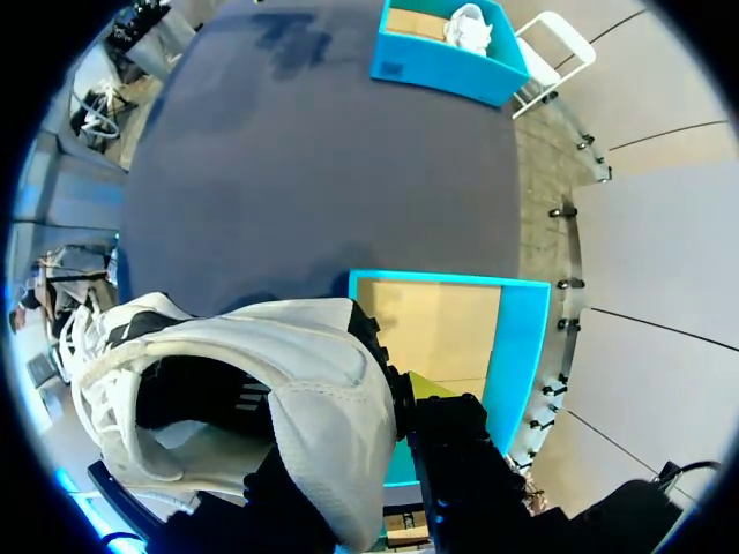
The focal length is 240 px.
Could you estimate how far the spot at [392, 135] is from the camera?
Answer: 397 mm
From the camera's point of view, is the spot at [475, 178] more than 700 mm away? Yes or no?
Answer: no
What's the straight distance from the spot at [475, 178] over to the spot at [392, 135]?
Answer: 182 mm
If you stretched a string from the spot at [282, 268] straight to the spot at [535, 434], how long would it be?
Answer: 2322 mm
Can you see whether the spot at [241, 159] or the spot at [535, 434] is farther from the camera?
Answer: the spot at [535, 434]
